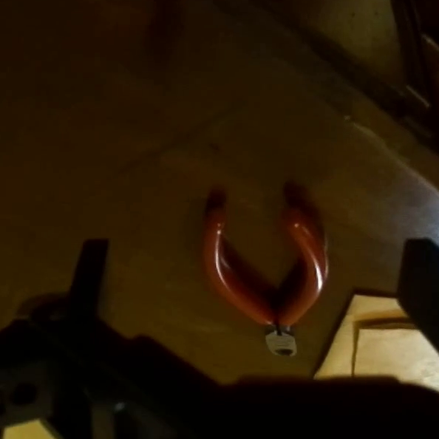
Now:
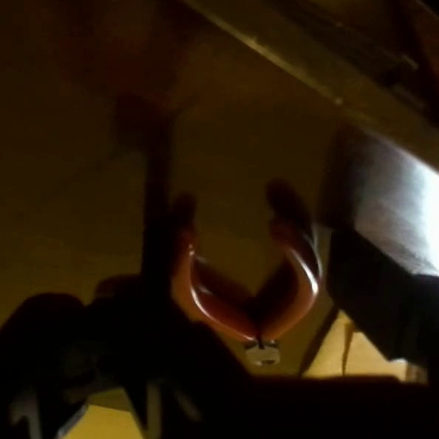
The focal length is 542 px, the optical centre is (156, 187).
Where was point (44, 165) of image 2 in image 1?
[115, 149]
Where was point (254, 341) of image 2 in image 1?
[273, 326]
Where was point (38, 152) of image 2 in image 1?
[112, 137]
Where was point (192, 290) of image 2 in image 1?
[218, 267]
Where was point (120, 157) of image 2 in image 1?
[174, 147]
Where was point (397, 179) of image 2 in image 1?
[395, 188]
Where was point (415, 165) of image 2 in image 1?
[416, 179]
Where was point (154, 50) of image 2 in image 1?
[210, 64]
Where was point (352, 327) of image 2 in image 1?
[358, 331]
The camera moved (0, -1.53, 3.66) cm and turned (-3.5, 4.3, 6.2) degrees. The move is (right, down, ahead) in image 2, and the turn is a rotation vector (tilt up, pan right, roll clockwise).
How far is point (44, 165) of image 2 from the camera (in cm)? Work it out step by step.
In image 1: (115, 149)
Lens distortion: small
Without the rotation = (115, 149) rotated by (3.5, -4.3, -6.2) degrees = (68, 122)
Shift in y = 122 - 165 = -43 px
Pixels from centre = 122 - 187 = -65 px
Depth = (focal length * move down - pixels from centre * move ahead) / shift = (542 * (-1.53) - (-65) * 3.66) / (-43) = (-829.26 - (-237.9)) / (-43) = -591.36 / (-43) = 13.8 cm
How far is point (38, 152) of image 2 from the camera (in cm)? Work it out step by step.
In image 1: (112, 137)
Lens distortion: small
Without the rotation = (112, 137) rotated by (3.5, -4.3, -6.2) degrees = (63, 110)
Shift in y = 110 - 152 = -42 px
Pixels from centre = 110 - 187 = -77 px
Depth = (focal length * move down - pixels from centre * move ahead) / shift = (542 * (-1.53) - (-77) * 3.66) / (-42) = (-829.26 - (-281.82)) / (-42) = -547.44 / (-42) = 13.0 cm
